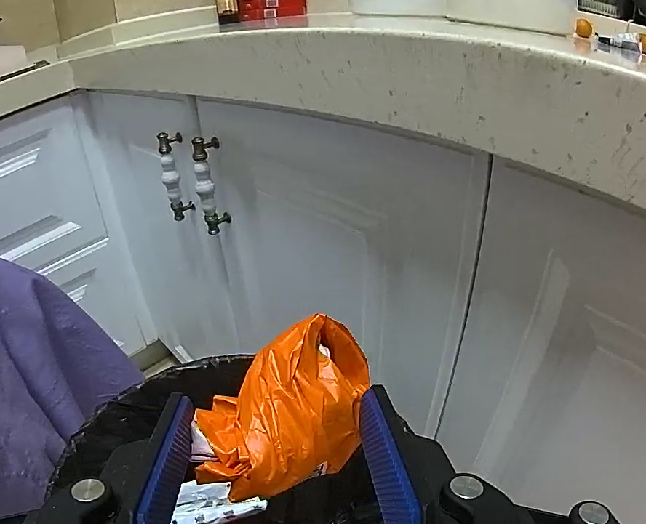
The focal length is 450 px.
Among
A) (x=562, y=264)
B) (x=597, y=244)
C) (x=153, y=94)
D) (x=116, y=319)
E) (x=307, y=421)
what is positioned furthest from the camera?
(x=116, y=319)

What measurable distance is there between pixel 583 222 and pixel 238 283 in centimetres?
43.9

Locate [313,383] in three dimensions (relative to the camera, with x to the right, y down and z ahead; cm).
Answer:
(-0.2, 3.2, 11.7)

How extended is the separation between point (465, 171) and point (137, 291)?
34.33 inches

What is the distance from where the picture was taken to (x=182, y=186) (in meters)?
0.553

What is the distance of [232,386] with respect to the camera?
1.217 feet

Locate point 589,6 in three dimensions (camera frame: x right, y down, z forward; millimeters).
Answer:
(446, -422, 545)

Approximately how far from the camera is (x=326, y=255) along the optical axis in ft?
1.373

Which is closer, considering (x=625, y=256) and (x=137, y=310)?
(x=625, y=256)

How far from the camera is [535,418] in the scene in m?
0.301

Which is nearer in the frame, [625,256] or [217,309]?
[625,256]

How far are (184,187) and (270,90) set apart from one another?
0.868ft

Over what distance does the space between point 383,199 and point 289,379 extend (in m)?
0.241

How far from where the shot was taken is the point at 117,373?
1.655ft

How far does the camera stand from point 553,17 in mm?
381

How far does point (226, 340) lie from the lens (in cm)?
68.9

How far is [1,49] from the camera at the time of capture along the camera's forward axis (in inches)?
27.27

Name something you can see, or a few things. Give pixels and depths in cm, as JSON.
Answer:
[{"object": "crumpled orange plastic bag", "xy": [294, 407], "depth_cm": 11.1}]
